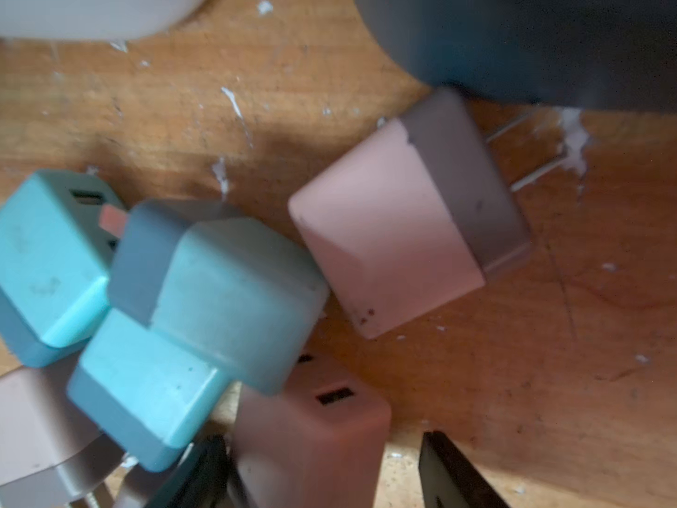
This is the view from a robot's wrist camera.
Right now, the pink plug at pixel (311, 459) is 1.0 inches from the gripper tips.
